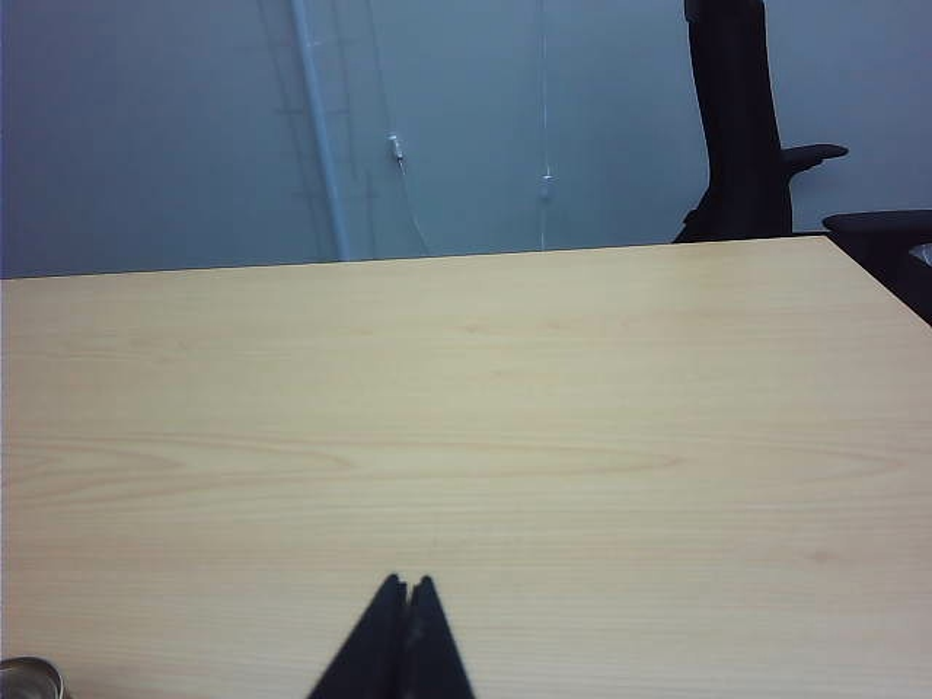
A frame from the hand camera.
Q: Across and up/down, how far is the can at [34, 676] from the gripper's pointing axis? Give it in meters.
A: 0.154 left and 0.147 down
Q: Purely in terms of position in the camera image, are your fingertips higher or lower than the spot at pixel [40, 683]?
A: higher
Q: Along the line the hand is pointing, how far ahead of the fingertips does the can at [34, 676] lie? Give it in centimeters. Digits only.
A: 7.7
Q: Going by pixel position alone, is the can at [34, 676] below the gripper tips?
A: yes
